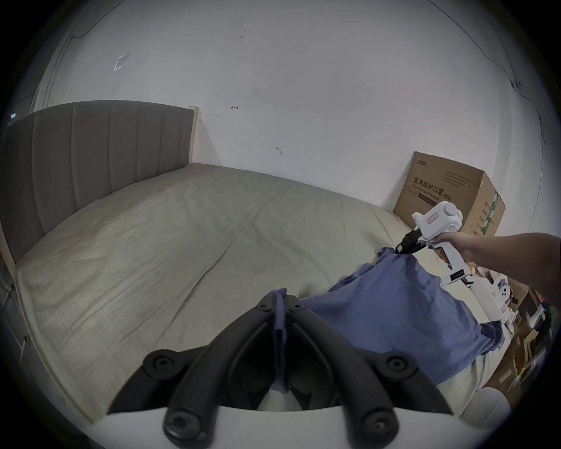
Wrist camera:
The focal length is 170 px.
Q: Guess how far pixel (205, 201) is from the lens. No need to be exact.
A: about 49 centimeters
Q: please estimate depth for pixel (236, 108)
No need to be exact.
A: about 84 centimeters
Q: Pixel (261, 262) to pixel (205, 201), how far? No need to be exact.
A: about 30 centimeters
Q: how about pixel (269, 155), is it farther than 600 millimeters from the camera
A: yes
